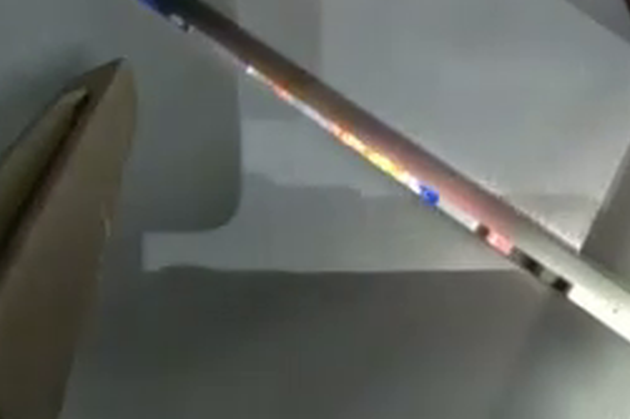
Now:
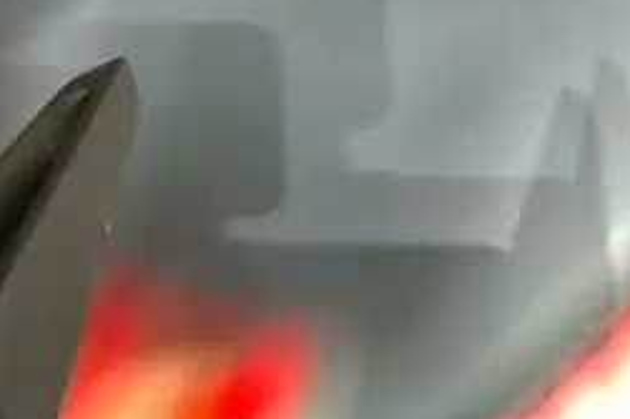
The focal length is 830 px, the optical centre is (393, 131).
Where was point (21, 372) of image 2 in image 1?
on the gripper
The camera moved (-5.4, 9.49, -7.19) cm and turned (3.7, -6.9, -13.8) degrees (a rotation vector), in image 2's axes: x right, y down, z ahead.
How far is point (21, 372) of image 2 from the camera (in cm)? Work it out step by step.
Same point in image 1: it moves with the camera, so can't triangulate
Depth by eye: about 8.8 cm
